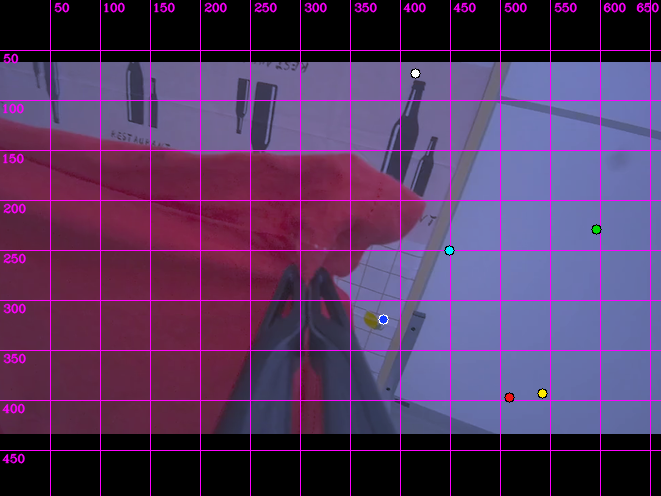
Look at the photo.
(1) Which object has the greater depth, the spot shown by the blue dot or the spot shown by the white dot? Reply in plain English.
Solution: The spot shown by the blue dot, it's more distant.
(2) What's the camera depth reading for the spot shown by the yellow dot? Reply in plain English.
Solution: I'd say 89.3cm.
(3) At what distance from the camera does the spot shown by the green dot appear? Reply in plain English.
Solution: The camera is 72.3cm from the spot shown by the green dot.
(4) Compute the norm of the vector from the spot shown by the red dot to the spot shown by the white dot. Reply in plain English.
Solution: Approximately 83.2cm.
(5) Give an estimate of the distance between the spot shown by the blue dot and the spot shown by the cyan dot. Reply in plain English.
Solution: Best guess: 22.8cm.
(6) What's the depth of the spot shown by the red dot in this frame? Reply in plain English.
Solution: 91.7cm or so.
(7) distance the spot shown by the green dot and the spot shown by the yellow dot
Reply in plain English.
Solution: That's roughly 44.0cm.
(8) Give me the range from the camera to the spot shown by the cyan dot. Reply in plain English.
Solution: About 80.1cm.
